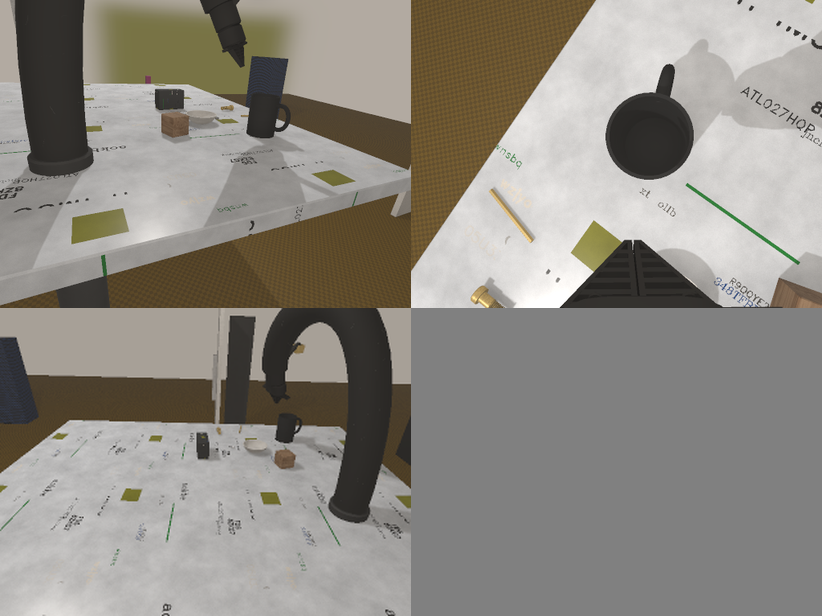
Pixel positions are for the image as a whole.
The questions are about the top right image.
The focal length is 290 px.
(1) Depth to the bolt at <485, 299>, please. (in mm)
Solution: 316 mm
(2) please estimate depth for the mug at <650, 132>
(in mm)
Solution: 306 mm
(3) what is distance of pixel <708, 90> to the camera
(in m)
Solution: 0.302 m
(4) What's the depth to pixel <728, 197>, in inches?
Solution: 11.5 in
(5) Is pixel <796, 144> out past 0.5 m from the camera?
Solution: no
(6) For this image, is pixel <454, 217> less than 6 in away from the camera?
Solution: no
